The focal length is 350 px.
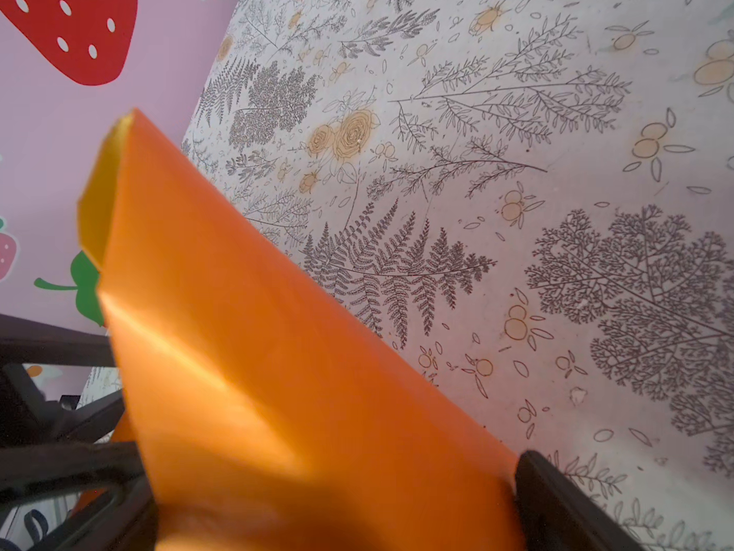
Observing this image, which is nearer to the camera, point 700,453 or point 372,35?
point 700,453

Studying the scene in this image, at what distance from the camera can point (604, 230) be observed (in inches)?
6.60

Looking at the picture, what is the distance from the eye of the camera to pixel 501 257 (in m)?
0.194

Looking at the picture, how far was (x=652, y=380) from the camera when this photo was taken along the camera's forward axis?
0.144m

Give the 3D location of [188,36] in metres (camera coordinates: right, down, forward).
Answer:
(-0.291, -0.362, 0.561)

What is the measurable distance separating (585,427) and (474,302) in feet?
0.238

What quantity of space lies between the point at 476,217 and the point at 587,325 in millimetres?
78

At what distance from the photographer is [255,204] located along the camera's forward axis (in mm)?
360

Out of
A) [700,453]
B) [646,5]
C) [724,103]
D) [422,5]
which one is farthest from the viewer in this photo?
[422,5]

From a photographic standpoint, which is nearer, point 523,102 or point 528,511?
point 528,511

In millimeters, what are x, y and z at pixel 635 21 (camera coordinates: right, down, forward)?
(137, -121, 183)

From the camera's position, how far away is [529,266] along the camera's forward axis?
7.21 inches

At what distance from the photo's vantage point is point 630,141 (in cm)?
17.1

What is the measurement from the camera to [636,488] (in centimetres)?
13.9

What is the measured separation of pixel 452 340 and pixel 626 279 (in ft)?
0.275

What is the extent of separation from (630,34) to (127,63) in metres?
0.624

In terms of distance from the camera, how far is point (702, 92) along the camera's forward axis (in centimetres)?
15.9

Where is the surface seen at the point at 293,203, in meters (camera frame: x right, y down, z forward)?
(-0.068, -0.062, 0.320)

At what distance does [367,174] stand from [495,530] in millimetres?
232

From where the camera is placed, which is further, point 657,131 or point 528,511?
point 657,131

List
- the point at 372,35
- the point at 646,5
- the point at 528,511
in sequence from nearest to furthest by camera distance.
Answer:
the point at 528,511, the point at 646,5, the point at 372,35

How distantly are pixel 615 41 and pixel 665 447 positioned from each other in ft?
0.598

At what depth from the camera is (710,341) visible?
137 mm
